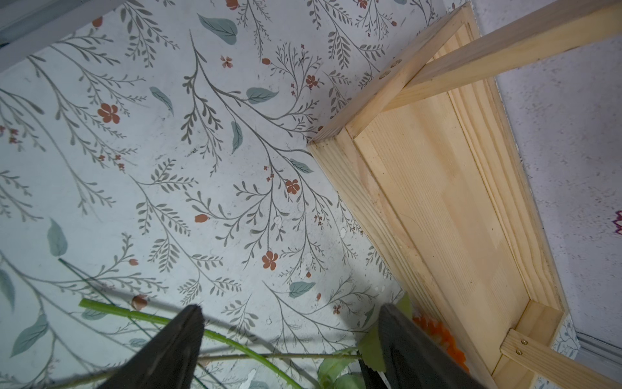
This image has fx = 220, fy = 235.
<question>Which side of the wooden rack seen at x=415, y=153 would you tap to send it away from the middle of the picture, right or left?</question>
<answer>left</answer>
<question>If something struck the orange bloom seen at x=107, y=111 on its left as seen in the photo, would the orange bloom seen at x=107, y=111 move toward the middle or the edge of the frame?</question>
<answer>the middle</answer>
